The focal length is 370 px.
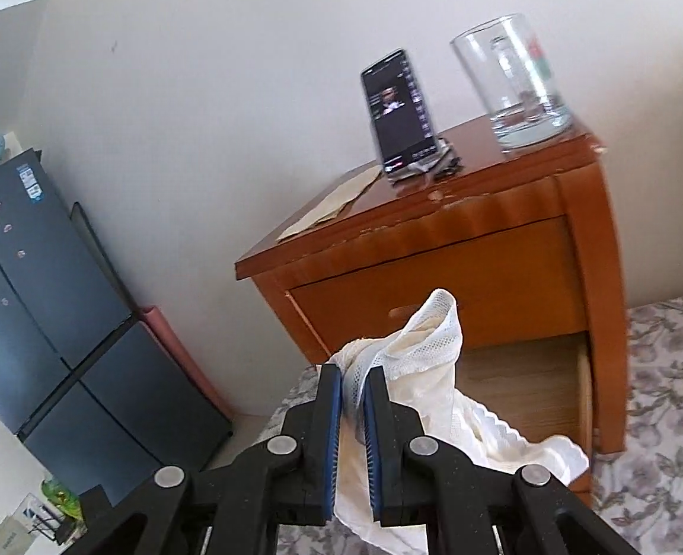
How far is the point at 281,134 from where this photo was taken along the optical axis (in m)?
0.829

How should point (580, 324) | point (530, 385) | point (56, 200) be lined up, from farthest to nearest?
point (56, 200) → point (530, 385) → point (580, 324)

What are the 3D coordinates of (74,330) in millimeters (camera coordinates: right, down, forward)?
(-1162, 230, 1264)

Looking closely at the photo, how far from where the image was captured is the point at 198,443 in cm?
162.1

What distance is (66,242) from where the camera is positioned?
1282 mm

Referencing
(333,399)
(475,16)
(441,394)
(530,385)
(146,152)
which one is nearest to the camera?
(333,399)

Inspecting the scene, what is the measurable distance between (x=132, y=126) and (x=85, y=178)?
536 millimetres

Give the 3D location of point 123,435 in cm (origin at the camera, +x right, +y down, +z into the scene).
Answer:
(-98.7, 71.2, 131.8)

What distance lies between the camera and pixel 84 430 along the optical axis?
1.180m

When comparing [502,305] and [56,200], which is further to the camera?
[56,200]

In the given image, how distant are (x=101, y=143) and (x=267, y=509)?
5.000 ft

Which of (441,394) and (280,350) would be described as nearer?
(441,394)

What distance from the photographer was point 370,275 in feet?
1.470

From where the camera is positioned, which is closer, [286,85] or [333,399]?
[333,399]

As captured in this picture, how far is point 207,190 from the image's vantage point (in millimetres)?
1039

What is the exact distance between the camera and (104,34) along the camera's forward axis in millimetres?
827

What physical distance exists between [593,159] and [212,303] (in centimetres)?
137.0

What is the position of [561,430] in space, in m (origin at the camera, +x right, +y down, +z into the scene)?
(0.274, 0.191, 0.366)

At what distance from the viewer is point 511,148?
0.297 metres

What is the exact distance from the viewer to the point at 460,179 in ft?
1.007

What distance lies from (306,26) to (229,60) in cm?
23.1

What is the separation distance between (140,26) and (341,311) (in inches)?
40.67

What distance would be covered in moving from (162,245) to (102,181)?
1.370 ft
